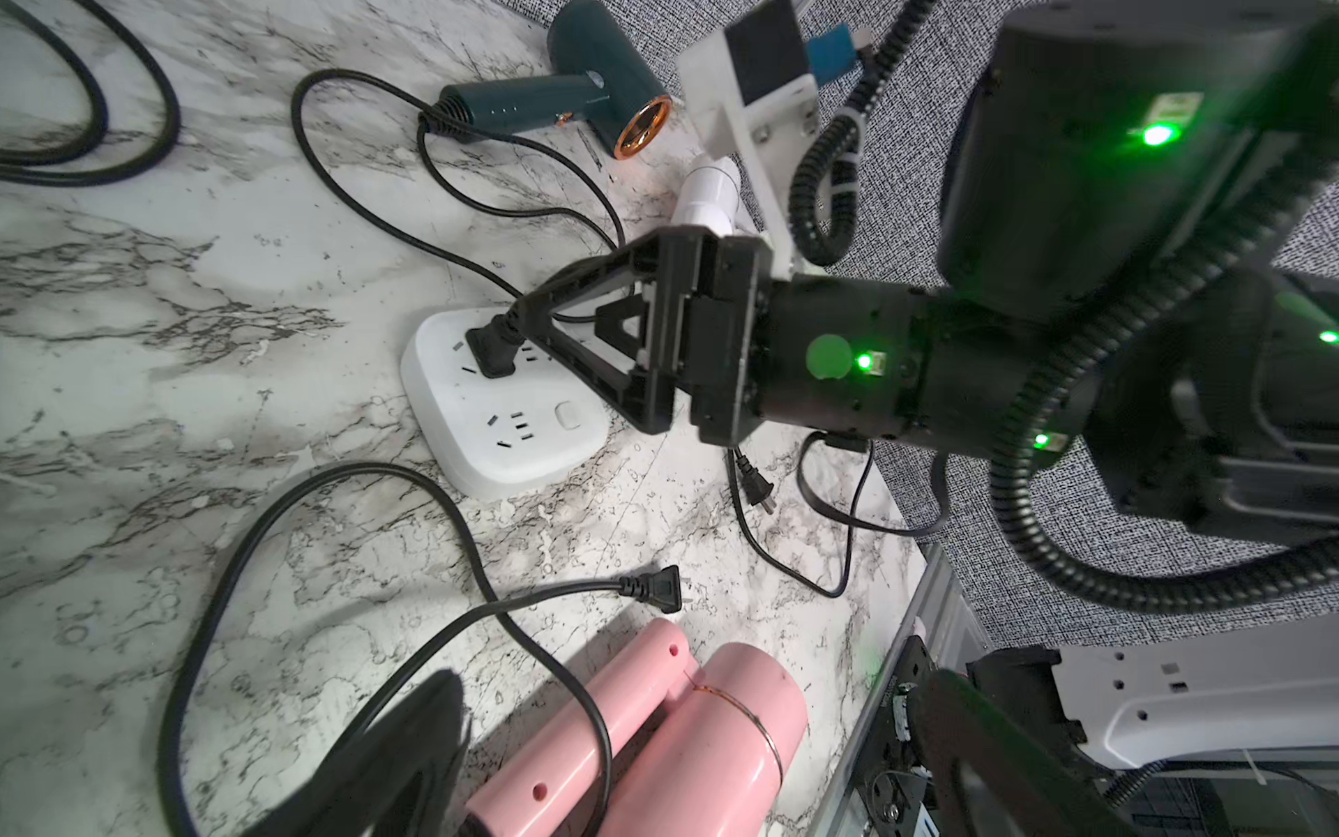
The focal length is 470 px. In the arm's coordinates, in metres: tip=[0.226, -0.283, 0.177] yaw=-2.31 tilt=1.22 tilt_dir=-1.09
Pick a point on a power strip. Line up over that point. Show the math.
Power strip: at (513, 428)
Going straight down, the gripper lands at: (416, 734)
Offset right in the picture ≈ 0.000 m
Offset up in the picture ≈ 0.128 m
Picture right, in the arm's axes = (cos(yaw), sin(yaw)) = (cos(-2.31), sin(-2.31)) = (-0.674, -0.739)
Picture up, in the arm's axes = (-sin(yaw), cos(yaw)) = (0.739, -0.674)
Move = offset right * picture right + offset up * picture up = 0.000 * (-0.674, -0.739) + 0.128 * (0.739, -0.674) = (0.095, -0.086) m
New position = tip + move = (0.226, -0.283) + (0.095, -0.086) = (0.321, -0.369) m
Distance to move = sqrt(0.095^2 + (-0.086)^2) = 0.128 m
Lined up before moving (within 0.02 m)? 0.128 >= 0.02, so no
